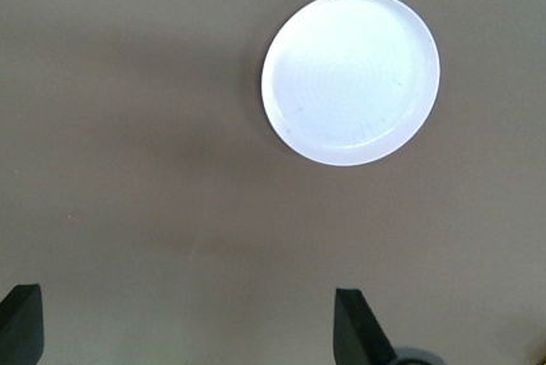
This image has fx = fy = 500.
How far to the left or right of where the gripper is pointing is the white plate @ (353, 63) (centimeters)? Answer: right by 14.8cm
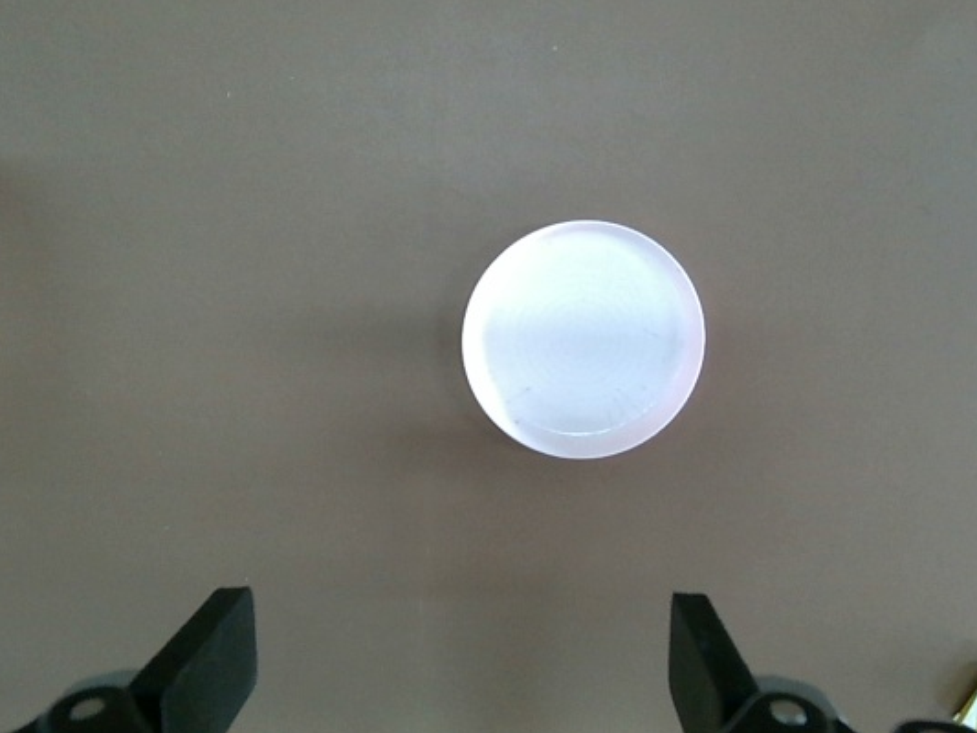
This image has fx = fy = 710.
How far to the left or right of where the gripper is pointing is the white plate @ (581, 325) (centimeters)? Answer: right by 6.6cm
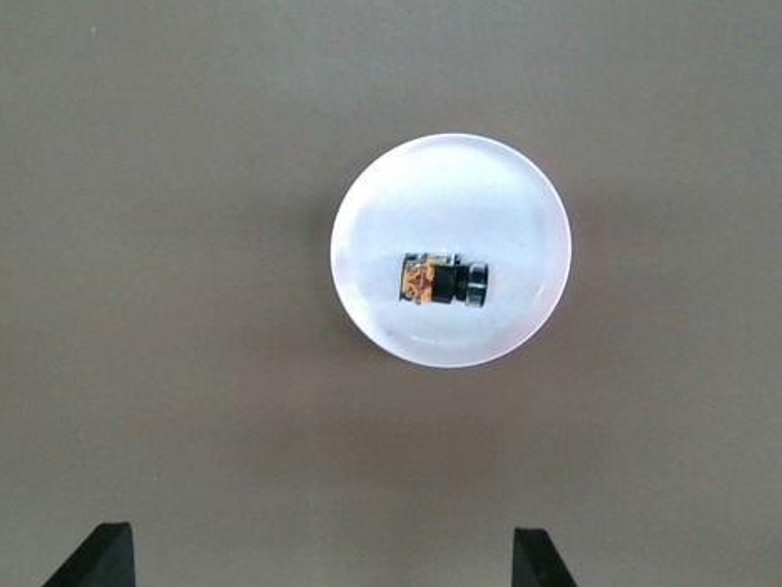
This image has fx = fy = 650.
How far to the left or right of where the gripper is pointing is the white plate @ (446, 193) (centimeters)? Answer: right by 7.2cm
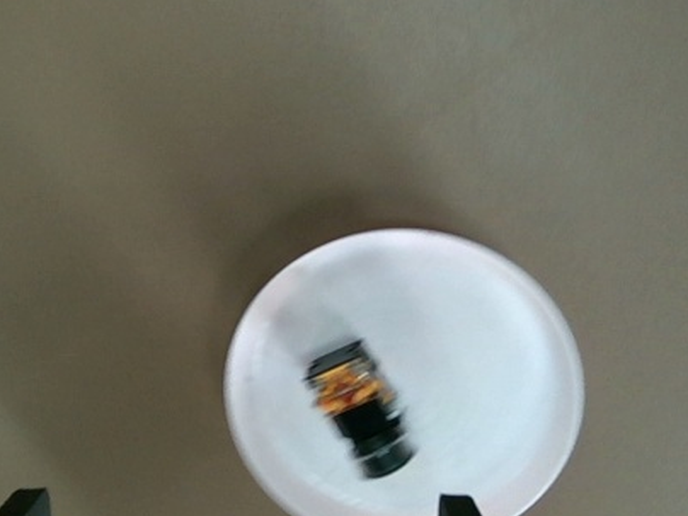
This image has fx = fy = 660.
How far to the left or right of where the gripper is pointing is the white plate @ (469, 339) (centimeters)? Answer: right by 10.5cm
